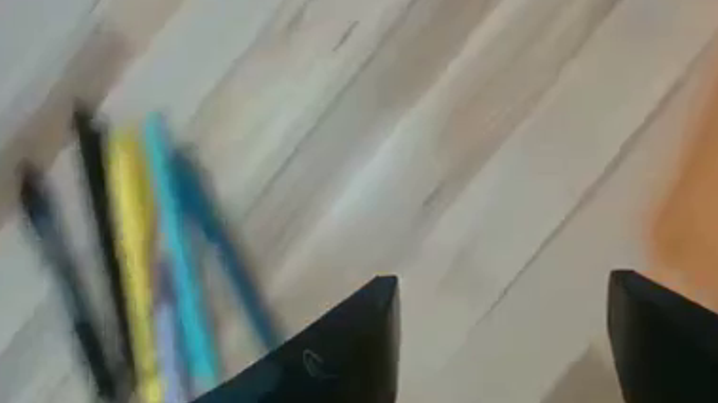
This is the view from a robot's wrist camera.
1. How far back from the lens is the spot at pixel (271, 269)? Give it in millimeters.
It's about 306 millimeters away.
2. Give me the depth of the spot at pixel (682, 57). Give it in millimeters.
I'd estimate 262 millimeters.
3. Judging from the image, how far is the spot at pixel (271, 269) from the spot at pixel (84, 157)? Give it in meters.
~0.116 meters
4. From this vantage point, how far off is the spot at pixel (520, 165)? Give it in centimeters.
Approximately 27.8 centimeters.
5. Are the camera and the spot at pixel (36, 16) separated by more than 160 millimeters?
yes
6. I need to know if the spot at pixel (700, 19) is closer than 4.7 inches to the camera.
no
